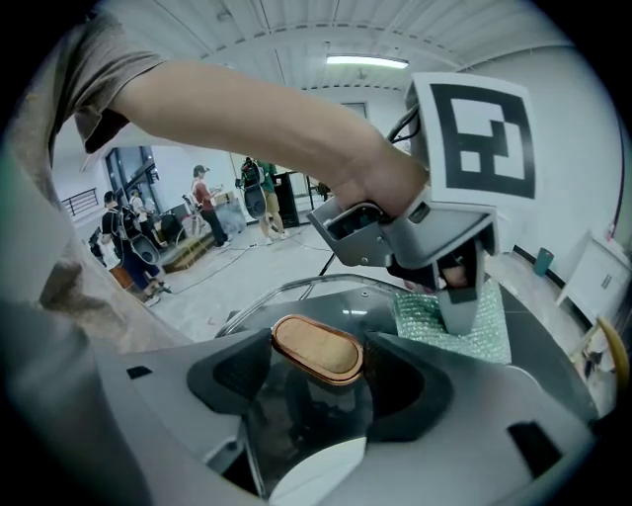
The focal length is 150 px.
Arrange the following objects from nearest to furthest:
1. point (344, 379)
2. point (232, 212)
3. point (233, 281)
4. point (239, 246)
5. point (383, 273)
point (344, 379) → point (383, 273) → point (233, 281) → point (239, 246) → point (232, 212)

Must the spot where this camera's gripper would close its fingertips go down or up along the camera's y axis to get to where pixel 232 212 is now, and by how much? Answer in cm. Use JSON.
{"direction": "up", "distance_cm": 111.1}

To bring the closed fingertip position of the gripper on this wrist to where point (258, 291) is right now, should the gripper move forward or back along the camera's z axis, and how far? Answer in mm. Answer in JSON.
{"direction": "forward", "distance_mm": 1398}

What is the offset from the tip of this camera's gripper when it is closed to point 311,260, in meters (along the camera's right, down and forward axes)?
(-0.043, -0.019, 1.728)

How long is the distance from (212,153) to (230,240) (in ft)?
7.730

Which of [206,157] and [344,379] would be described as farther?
[206,157]

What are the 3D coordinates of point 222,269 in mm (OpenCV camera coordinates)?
(-1387, 173, 2008)

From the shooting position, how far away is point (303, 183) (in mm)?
3010

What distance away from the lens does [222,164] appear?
303.3 cm

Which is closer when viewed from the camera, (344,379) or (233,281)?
(344,379)

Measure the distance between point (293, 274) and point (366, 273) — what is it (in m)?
0.789

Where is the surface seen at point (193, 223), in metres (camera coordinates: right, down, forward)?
(-2.684, -0.743, 2.677)

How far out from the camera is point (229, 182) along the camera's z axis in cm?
327.4

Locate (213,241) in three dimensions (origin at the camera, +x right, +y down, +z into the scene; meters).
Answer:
(-2.308, -0.365, 2.981)

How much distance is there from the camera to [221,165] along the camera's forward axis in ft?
9.972

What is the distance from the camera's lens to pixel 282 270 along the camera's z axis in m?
1.753

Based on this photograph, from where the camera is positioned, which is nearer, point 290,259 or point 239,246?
point 290,259

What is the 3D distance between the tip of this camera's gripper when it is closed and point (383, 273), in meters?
1.449

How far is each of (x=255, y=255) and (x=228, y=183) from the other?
2.536 meters

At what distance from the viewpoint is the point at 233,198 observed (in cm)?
310.2

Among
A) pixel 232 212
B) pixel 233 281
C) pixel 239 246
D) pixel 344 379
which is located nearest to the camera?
pixel 344 379

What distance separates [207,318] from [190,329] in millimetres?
218

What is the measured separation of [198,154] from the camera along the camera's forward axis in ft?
9.060

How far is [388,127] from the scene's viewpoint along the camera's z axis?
8.907ft

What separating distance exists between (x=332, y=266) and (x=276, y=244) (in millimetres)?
1168

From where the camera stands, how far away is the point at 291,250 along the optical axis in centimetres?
214.6

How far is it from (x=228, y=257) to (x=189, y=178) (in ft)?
9.573
